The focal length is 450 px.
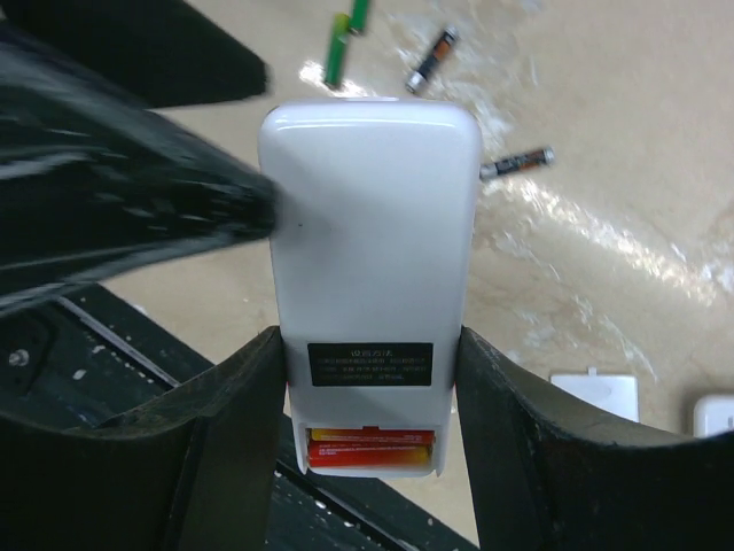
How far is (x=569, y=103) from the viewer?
0.863ft

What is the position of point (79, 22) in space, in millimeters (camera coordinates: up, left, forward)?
(80, 91, 137)

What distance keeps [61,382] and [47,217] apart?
361mm

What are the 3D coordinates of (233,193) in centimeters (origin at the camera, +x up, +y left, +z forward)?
(1.7, 2.7, 8.5)

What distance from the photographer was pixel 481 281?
0.28 metres

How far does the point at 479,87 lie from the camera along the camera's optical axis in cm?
27.4

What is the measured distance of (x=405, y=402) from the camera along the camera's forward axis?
0.14m

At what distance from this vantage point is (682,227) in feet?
0.84

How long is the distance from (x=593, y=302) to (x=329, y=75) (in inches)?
8.54

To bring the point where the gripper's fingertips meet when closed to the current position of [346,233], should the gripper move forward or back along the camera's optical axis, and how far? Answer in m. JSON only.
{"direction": "back", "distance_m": 0.038}

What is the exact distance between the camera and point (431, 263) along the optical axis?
4.52 inches

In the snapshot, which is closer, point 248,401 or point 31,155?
point 31,155

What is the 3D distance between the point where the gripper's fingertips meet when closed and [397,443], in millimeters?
38

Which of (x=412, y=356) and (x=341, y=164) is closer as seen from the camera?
(x=341, y=164)

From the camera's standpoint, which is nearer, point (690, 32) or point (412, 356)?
point (412, 356)

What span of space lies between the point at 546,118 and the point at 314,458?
229 millimetres

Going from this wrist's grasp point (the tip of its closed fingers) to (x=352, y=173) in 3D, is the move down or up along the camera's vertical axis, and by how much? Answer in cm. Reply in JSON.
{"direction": "up", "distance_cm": 4.3}

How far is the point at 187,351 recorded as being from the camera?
1.117ft

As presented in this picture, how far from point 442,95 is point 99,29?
0.635ft

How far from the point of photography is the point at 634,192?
10.21 inches

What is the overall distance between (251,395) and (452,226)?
61mm

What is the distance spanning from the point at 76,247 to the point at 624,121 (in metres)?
0.28

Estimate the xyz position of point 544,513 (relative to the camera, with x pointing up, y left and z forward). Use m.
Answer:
(-0.036, -0.026, 0.069)

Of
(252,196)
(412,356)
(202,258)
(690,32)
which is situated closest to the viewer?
(252,196)

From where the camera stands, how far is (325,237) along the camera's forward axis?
11.2 centimetres

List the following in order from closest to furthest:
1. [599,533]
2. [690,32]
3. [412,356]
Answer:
[599,533]
[412,356]
[690,32]

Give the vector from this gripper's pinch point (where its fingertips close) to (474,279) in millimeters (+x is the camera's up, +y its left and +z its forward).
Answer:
(20, -63, 136)
